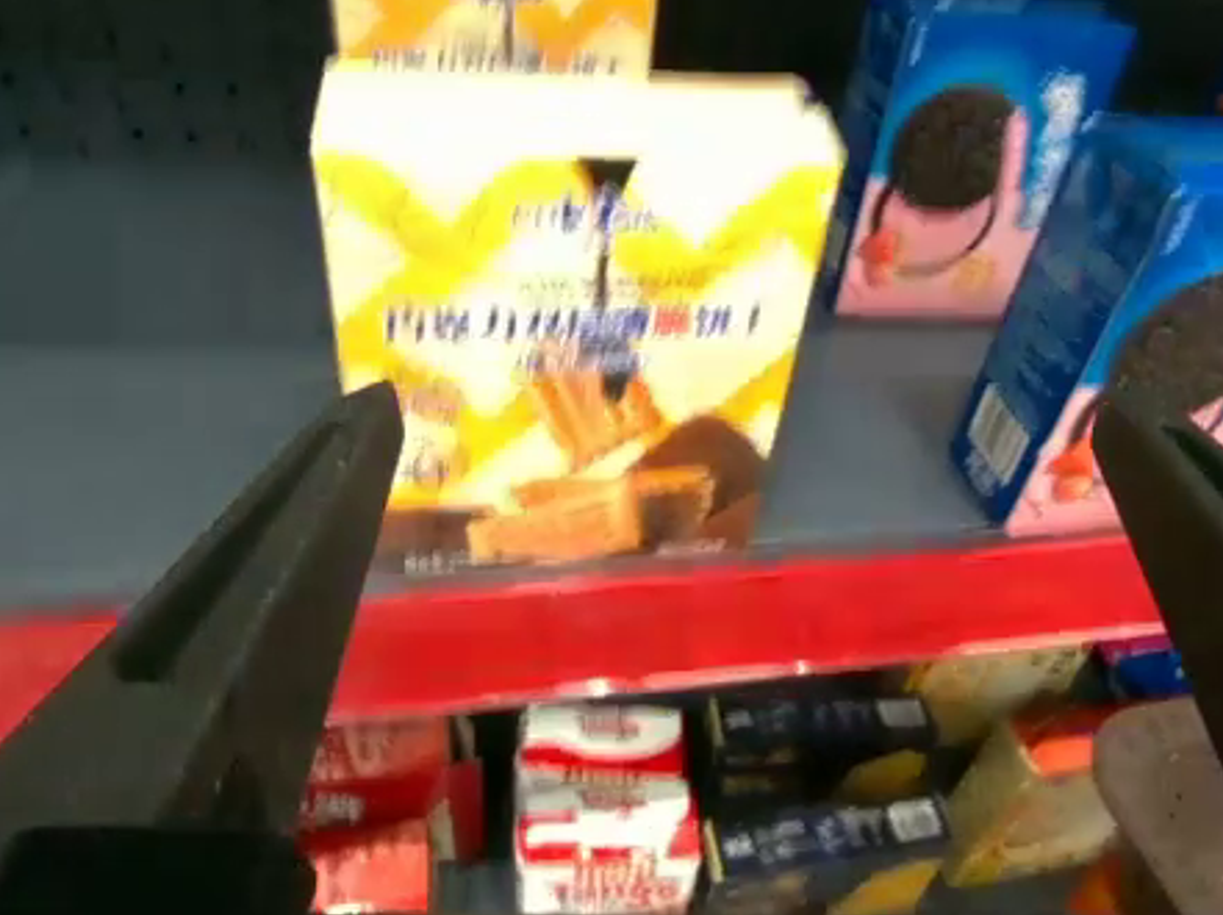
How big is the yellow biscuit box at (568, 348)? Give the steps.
Real span ≈ 13.8 cm
Endpoints: (560, 559), (579, 80)
Apparent span = sqrt((579 - 560)^2 + (559 - 80)^2) = 479 px
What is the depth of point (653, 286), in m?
0.222
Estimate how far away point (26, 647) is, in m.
0.256
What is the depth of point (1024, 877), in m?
0.631
